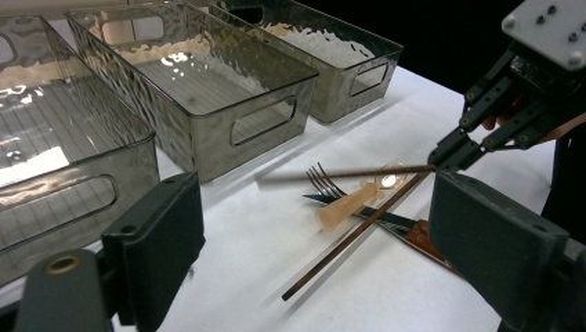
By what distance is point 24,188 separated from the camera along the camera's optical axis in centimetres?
16.0

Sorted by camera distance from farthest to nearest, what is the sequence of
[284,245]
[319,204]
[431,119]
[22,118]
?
[431,119] → [22,118] → [319,204] → [284,245]

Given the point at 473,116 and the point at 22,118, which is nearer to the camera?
the point at 473,116

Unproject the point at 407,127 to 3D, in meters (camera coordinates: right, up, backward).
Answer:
(0.155, 0.052, -0.406)

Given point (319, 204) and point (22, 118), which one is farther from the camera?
point (22, 118)

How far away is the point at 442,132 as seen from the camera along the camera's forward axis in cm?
41.2

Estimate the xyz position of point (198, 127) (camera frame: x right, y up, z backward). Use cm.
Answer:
(-7.3, 3.0, -23.2)

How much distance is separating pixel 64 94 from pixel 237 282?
305mm

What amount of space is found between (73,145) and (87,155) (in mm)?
21

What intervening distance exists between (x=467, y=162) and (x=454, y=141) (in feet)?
0.07

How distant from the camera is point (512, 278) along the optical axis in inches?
2.61

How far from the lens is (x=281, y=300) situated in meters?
0.21

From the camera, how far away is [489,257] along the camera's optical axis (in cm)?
7.2

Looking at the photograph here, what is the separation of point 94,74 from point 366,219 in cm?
26.6

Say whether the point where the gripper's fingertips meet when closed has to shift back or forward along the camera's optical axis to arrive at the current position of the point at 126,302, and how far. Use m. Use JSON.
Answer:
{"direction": "back", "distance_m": 0.048}

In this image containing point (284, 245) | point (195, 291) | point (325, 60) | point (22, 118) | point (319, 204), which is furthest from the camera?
point (325, 60)

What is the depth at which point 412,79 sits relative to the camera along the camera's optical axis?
0.53 m

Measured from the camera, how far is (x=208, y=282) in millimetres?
210

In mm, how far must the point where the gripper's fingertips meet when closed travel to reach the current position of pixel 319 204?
171

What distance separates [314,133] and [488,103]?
7.12 inches

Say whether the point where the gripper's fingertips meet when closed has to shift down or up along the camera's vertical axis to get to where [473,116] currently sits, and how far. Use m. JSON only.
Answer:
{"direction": "up", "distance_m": 0.049}

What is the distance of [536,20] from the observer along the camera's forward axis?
19.0 cm

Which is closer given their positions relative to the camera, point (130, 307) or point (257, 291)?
point (130, 307)

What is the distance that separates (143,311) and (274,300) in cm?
15.6

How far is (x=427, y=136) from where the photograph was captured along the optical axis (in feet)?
1.30

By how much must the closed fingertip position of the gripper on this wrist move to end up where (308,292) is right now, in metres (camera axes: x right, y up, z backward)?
(0.002, -0.083, -0.102)

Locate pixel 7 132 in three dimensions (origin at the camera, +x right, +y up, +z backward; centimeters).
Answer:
(-27.3, 3.3, -28.5)
